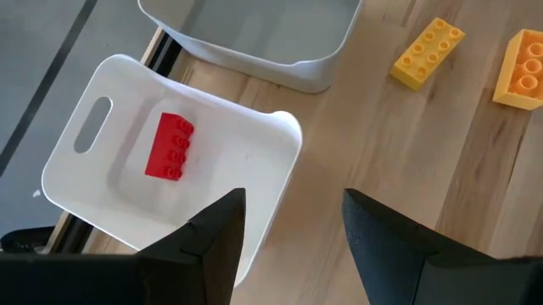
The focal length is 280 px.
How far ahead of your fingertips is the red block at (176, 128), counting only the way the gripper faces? 16.5 cm
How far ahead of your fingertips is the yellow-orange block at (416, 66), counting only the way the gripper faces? 17.1 cm
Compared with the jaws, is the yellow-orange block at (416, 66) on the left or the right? right
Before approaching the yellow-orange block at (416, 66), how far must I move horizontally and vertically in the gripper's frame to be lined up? 12.2 cm right, 4.6 cm up
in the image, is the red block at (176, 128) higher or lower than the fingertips higher
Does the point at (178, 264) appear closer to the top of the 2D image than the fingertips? no
